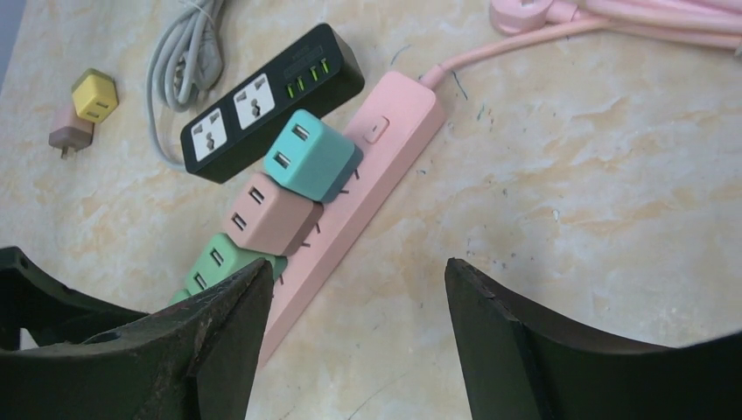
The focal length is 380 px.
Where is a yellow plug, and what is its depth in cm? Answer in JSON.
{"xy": [94, 87], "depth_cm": 41.1}
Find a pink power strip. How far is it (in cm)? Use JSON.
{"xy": [397, 120], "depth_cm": 23.1}
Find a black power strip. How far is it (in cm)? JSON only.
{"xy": [310, 79], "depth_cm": 26.6}
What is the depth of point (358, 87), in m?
0.28
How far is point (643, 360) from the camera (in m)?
0.04
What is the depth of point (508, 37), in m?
0.24
